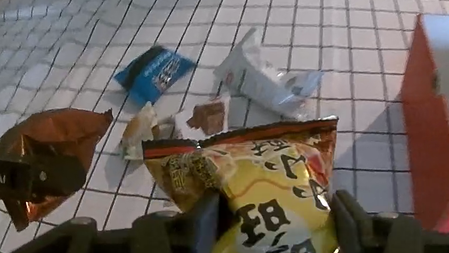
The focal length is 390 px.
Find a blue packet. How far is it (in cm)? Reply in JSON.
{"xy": [148, 76], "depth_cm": 45.3}
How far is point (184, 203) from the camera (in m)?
0.161
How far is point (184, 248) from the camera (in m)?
0.091
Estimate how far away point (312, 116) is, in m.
0.432
